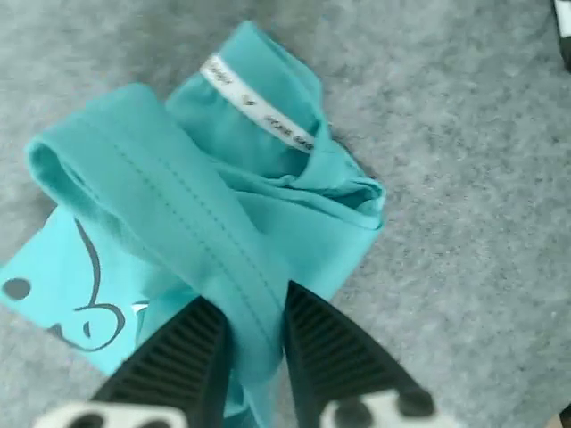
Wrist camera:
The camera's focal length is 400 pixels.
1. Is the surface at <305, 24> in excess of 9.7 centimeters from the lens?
Yes.
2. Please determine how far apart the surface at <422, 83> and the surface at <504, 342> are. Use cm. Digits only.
13.9
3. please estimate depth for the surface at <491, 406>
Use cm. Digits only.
21.6
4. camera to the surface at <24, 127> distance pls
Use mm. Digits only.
200
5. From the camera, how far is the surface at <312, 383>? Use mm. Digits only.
88
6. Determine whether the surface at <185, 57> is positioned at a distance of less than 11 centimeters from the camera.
No.
